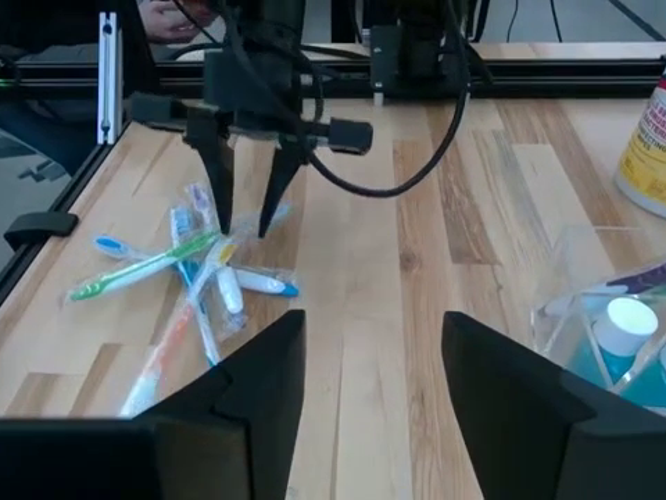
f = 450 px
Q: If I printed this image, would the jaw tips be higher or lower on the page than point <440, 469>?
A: Higher.
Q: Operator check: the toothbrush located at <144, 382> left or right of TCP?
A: Left.
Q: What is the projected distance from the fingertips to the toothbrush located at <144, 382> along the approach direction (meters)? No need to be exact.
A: 0.16 m.
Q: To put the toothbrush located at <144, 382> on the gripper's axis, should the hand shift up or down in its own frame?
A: Down.
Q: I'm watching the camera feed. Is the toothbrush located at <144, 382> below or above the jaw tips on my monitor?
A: Below.
